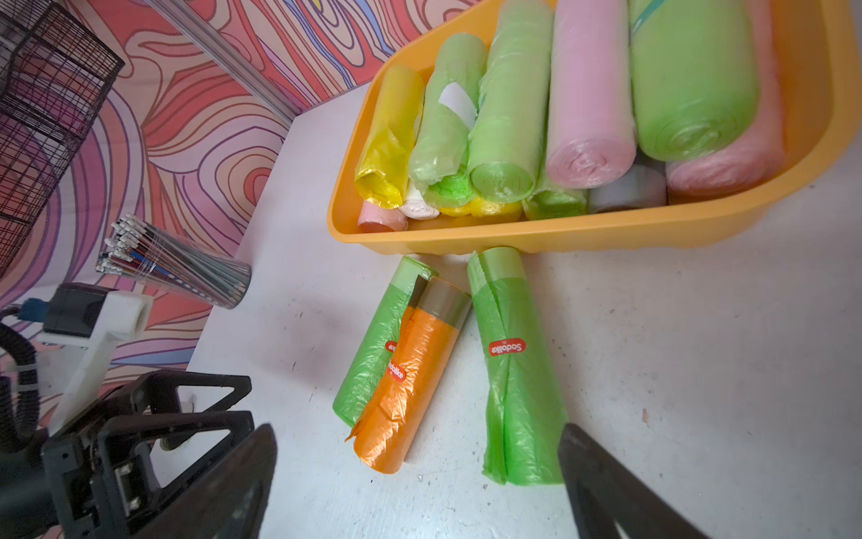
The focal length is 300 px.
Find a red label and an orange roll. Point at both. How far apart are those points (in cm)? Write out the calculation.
Red label: at (510, 345), depth ≈ 20.4 cm
Orange roll: at (387, 425), depth ≈ 23.9 cm
Offset across the image ≈ 10.9 cm
Depth offset = 23.9 - 20.4 = 3.5 cm
Straight-line distance = √(offset across the image² + depth offset²) = √(10.9² + 3.5²) = 11.4 cm
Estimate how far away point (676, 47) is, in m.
0.16
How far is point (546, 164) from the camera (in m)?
0.20
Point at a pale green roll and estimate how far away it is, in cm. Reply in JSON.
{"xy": [507, 135], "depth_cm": 20.0}
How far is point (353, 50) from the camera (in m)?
0.56
